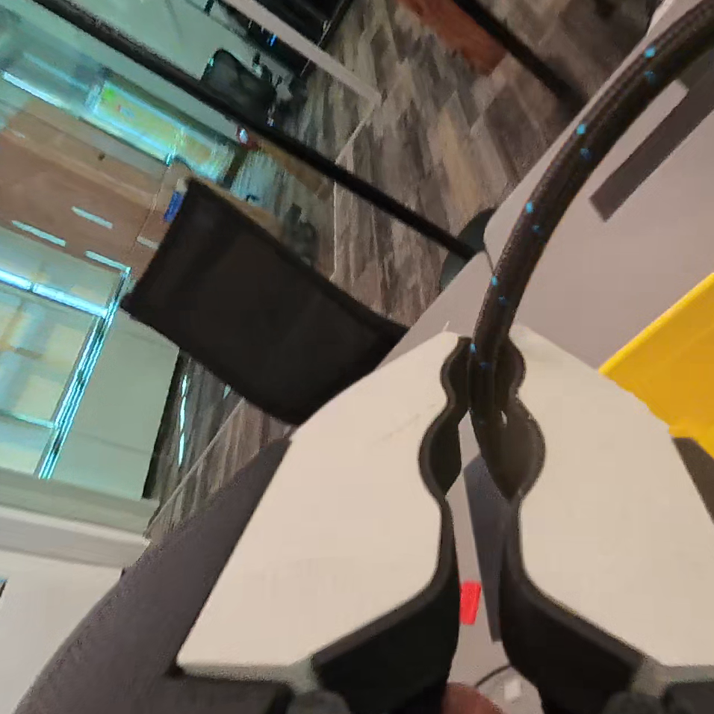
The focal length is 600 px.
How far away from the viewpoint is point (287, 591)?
72 millimetres

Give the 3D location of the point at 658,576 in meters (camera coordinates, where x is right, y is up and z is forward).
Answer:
(0.036, -0.027, 0.065)

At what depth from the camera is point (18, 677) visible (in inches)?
173.04

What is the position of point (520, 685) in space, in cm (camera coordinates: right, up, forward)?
(13.1, -26.1, 44.4)

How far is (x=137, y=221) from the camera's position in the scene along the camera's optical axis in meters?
3.771

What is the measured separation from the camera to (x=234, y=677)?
6.4cm

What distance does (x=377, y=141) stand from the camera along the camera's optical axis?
386.6 cm

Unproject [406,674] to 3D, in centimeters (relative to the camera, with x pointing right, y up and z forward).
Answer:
(0.7, -3.8, 7.0)

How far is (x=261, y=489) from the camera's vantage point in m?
0.089

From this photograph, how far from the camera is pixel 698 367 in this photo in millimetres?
331

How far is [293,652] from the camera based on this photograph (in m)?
0.065

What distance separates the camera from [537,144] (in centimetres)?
211.3
